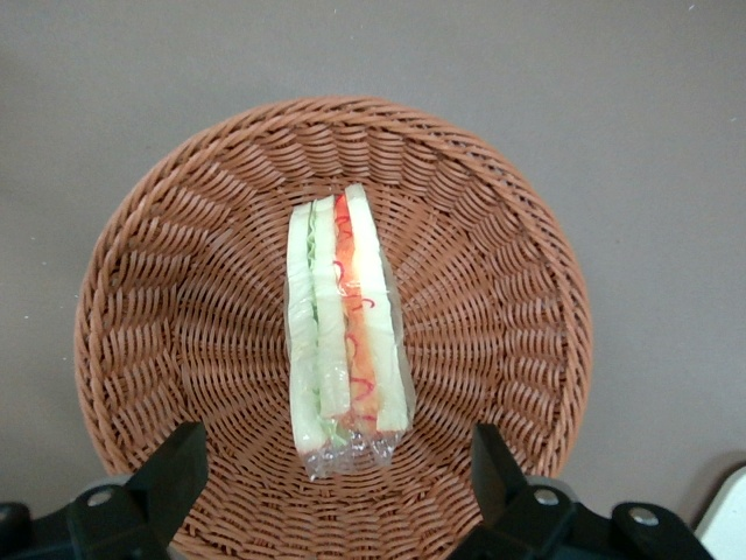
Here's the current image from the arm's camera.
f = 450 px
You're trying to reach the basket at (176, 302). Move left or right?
left
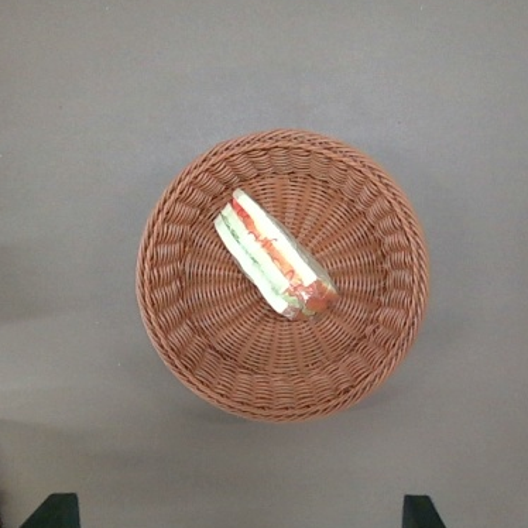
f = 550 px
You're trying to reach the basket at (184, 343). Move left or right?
left
